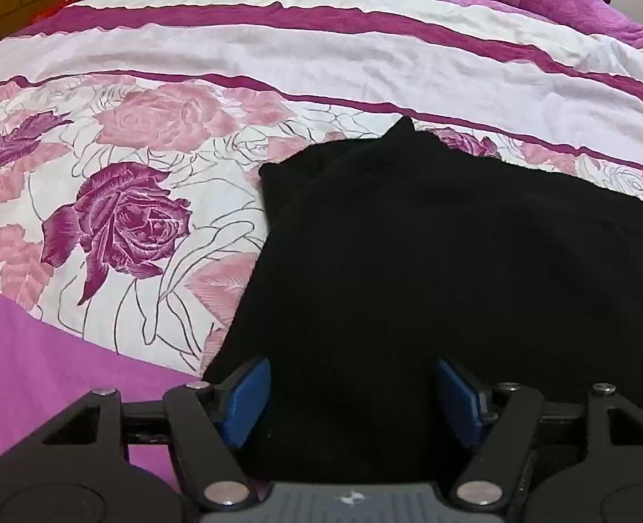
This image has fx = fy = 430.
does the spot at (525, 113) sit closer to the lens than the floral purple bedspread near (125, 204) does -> no
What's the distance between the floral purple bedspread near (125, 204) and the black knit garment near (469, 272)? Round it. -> about 0.18 metres
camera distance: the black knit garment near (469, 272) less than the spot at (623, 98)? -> yes
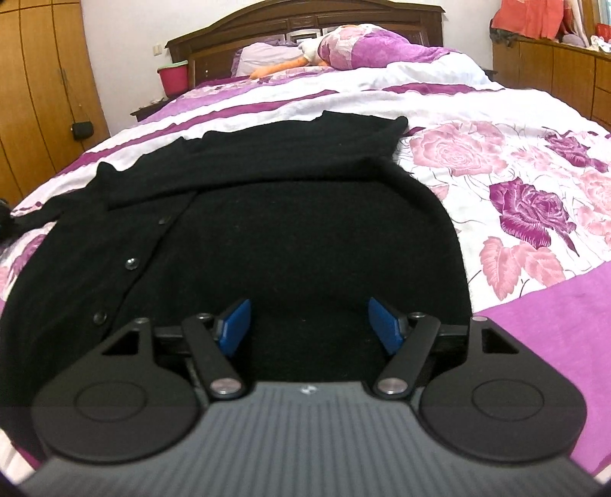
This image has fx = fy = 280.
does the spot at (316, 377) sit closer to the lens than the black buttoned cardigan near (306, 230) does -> yes
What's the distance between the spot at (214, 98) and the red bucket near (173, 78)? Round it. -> about 1.01 metres
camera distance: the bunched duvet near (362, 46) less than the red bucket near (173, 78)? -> yes
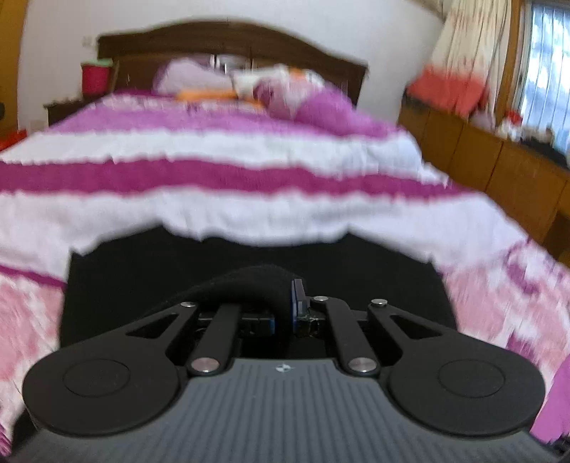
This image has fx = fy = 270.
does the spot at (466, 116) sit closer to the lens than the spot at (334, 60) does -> yes
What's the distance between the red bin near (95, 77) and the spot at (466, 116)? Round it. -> about 2.64 metres
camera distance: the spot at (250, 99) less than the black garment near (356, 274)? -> no
